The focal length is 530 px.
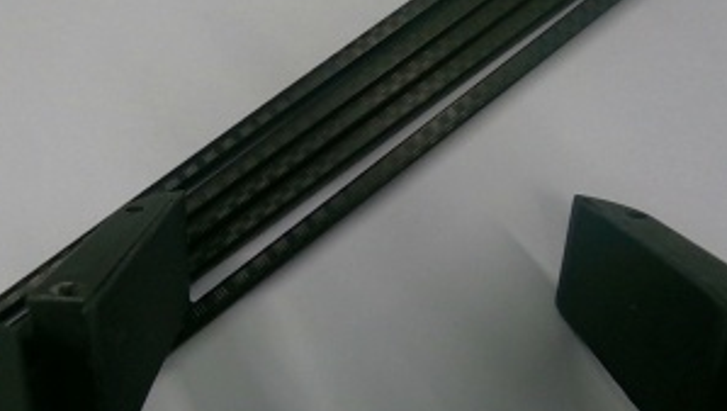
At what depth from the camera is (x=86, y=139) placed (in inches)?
4.60

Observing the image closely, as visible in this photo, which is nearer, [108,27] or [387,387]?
[387,387]

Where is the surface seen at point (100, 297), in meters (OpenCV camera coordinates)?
(-0.031, 0.011, 0.060)

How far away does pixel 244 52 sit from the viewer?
0.128 m

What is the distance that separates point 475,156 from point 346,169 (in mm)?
29

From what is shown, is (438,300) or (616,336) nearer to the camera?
(616,336)

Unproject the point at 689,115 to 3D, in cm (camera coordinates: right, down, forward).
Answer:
(7.5, -2.1, 12.7)

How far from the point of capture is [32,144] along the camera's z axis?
116 mm

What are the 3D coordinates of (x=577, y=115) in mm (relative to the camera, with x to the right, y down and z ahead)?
(49, -21, 126)

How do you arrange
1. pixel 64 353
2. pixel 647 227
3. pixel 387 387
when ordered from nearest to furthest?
pixel 64 353 < pixel 647 227 < pixel 387 387

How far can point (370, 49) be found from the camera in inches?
4.93

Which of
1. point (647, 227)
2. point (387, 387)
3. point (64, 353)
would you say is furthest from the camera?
point (387, 387)

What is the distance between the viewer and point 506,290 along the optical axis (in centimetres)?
11.0

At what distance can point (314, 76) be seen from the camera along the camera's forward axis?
121 millimetres

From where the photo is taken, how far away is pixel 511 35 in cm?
12.8

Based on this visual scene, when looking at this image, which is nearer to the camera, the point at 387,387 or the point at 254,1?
the point at 387,387

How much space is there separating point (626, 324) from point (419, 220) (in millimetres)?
46

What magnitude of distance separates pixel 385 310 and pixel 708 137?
84mm

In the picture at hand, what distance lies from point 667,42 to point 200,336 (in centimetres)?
13.0

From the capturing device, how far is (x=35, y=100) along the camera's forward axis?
0.393 ft

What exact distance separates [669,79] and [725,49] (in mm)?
18

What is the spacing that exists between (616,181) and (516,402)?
0.173 feet

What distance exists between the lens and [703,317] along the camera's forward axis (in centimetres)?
6.6
